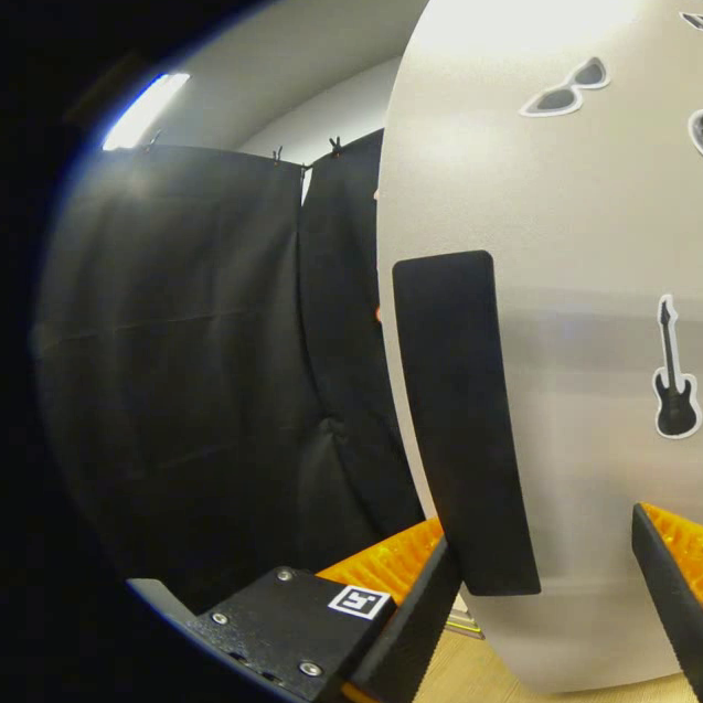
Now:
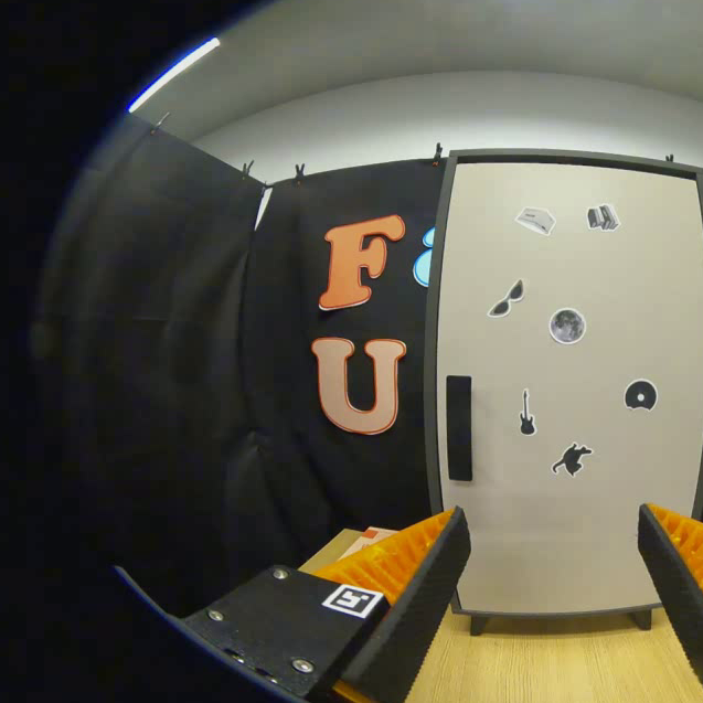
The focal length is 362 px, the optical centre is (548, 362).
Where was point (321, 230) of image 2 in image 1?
[367, 191]
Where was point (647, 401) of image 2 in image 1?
out of view
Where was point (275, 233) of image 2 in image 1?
[322, 207]
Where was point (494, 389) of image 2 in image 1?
[575, 305]
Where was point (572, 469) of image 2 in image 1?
out of view
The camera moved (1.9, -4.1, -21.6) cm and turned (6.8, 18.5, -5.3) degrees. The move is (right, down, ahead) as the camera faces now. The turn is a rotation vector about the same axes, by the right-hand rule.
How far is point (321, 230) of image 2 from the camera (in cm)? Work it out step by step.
In image 1: (367, 191)
Lens distortion: too large to triangulate
Depth by eye ~ 87.7 cm
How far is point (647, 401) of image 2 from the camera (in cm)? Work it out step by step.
In image 1: out of view, so can't triangulate
Depth by eye ~ 37.0 cm
